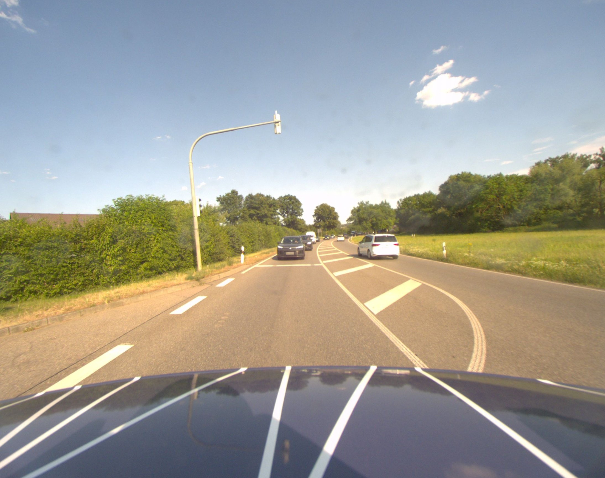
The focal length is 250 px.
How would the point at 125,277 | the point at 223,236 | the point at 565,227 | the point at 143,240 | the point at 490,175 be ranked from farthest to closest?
the point at 490,175 → the point at 565,227 → the point at 223,236 → the point at 143,240 → the point at 125,277

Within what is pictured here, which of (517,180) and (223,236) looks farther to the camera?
(517,180)

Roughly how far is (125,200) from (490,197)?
8497cm

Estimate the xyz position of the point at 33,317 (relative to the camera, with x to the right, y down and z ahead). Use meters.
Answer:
(-6.09, 1.78, 5.31)

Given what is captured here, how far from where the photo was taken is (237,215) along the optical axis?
76115mm

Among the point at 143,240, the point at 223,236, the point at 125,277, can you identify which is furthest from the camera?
the point at 223,236

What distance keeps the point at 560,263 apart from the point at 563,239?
1007 cm

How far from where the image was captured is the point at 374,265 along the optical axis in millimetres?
13794

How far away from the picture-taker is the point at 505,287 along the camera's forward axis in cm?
813

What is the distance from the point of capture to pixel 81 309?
18.7 feet

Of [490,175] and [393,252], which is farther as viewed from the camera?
[490,175]

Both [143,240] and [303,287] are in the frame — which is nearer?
[303,287]

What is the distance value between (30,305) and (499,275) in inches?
644

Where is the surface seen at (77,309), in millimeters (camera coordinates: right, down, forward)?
(-5533, 1723, 5829)

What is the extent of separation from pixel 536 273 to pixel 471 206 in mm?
63484

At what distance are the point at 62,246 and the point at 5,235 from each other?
52.3 inches

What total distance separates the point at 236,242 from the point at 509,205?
6348 centimetres

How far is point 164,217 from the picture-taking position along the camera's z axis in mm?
10963

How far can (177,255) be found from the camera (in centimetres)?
1101

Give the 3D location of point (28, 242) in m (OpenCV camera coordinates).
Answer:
(-8.52, 0.10, 7.32)

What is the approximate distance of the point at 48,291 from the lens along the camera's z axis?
24.3 feet

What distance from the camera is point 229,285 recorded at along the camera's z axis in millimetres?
8799

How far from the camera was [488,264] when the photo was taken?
11.4 m
